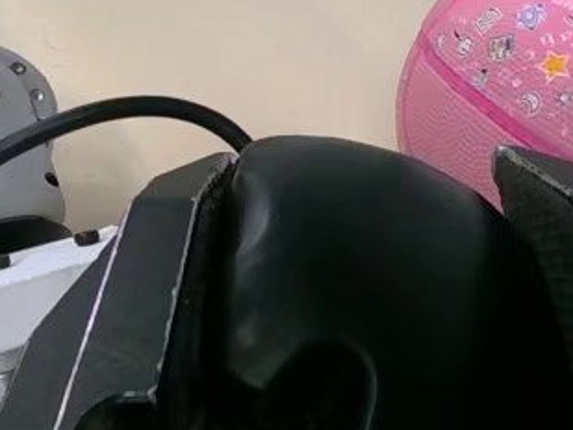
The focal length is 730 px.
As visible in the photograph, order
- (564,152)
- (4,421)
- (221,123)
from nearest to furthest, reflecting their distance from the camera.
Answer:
(4,421) → (221,123) → (564,152)

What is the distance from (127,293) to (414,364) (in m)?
0.027

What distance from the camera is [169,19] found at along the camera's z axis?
0.469 m

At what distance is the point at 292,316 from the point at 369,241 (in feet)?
0.039

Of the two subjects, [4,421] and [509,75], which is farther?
[509,75]

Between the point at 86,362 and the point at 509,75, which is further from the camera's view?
the point at 509,75

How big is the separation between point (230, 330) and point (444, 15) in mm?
244

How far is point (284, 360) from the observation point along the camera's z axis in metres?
0.067

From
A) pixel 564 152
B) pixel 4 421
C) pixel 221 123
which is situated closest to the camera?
pixel 4 421

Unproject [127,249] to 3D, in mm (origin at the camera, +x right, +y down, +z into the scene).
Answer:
(-15, 3, 70)

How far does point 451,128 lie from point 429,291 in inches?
8.29

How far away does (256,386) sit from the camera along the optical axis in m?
0.067

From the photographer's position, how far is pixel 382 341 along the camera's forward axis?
0.226ft

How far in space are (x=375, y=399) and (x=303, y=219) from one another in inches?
0.75

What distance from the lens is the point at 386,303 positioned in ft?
0.233

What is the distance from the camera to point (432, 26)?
29.3 centimetres

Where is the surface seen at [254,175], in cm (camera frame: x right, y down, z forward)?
(-0.3, -0.5, 8.2)

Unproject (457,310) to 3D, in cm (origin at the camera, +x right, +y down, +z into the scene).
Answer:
(1.7, 0.9, 7.3)

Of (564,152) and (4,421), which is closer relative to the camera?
(4,421)

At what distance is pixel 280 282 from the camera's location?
0.234 feet

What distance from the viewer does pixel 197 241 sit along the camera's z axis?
74 mm

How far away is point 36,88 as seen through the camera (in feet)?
0.787
